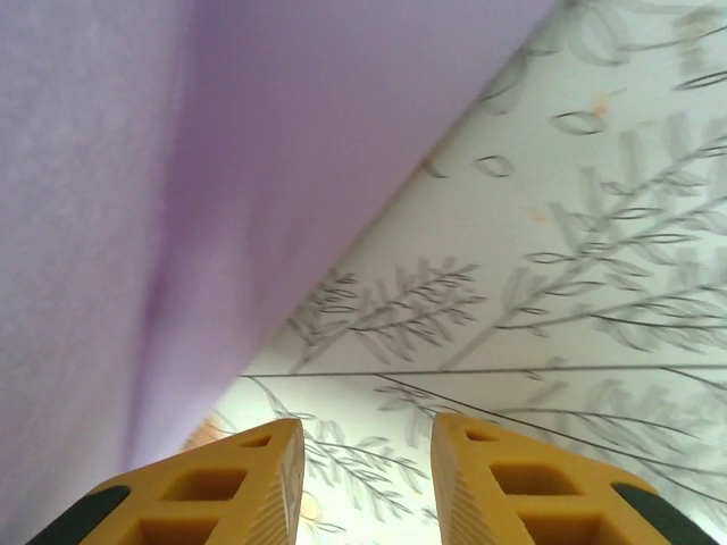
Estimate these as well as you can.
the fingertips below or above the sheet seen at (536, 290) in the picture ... below
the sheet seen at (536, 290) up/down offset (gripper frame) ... up by 31 mm
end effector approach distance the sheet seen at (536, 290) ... 8 mm
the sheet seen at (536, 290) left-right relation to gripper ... right
